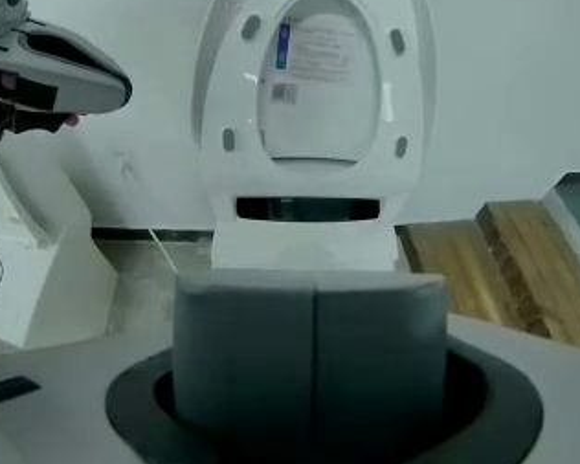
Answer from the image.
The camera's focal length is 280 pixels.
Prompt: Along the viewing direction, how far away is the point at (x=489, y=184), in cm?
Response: ~89.3 cm

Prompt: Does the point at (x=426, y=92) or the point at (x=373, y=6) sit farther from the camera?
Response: The point at (x=426, y=92)

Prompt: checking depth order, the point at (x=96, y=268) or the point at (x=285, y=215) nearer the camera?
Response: The point at (x=285, y=215)

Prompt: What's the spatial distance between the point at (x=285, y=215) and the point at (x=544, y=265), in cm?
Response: ~103.4 cm

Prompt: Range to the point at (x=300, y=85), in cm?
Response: ~45.0 cm

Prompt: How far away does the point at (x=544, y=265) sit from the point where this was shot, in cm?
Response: ~83.5 cm

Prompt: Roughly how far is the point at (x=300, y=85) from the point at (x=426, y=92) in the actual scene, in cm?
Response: ~22.6 cm

